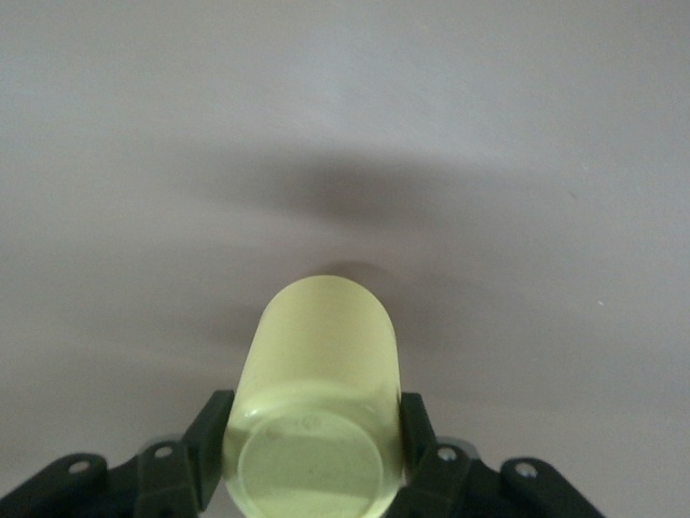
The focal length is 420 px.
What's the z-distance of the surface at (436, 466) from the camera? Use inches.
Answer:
Relative to the camera, the surface at (436, 466) sits at a depth of 4.2 inches.
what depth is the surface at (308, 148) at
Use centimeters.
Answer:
The surface at (308, 148) appears at a camera distance of 23.8 centimeters.
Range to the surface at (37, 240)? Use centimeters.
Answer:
In camera coordinates, the surface at (37, 240) has a depth of 25.7 centimeters.
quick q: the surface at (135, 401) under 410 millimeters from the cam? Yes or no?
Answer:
yes
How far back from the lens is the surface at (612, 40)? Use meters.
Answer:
The surface at (612, 40) sits 0.219 meters from the camera.
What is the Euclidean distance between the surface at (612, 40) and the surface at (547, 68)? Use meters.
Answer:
The distance of the surface at (612, 40) from the surface at (547, 68) is about 0.035 meters.
